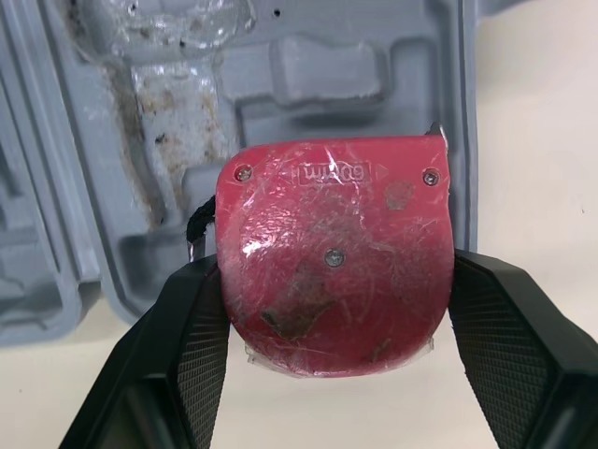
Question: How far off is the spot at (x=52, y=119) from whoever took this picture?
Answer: 11.1 centimeters.

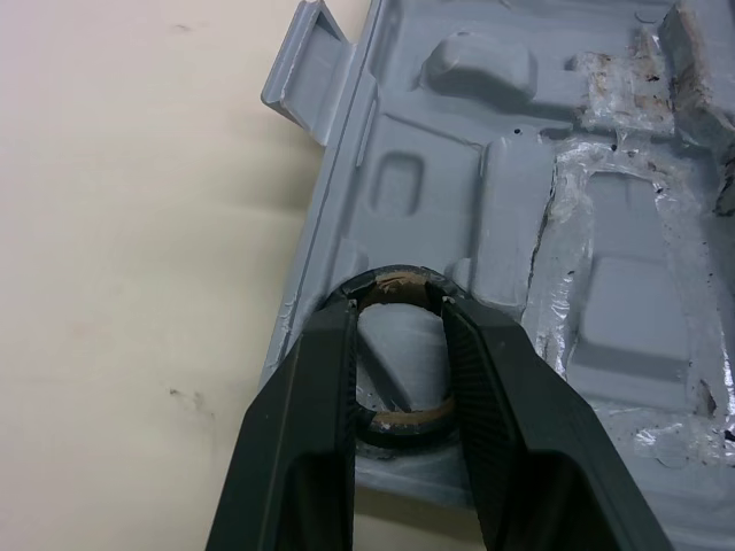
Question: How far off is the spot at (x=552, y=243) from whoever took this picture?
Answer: 12.4 centimeters.

